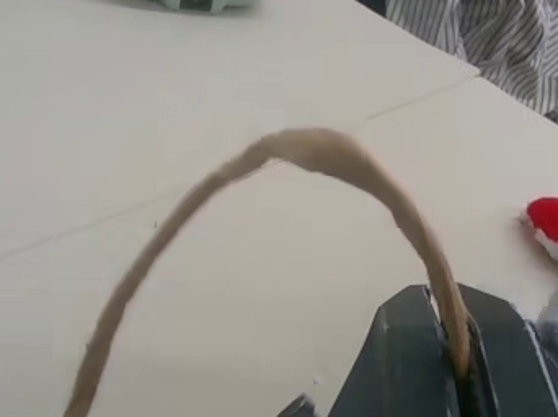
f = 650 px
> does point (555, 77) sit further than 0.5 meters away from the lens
yes
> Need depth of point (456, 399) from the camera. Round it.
About 6 centimeters from the camera.
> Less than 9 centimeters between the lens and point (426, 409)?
yes
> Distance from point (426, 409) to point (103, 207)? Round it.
The distance is about 33 centimeters.
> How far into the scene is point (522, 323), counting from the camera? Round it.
7 centimeters, roughly.
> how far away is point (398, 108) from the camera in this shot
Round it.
57 centimeters.
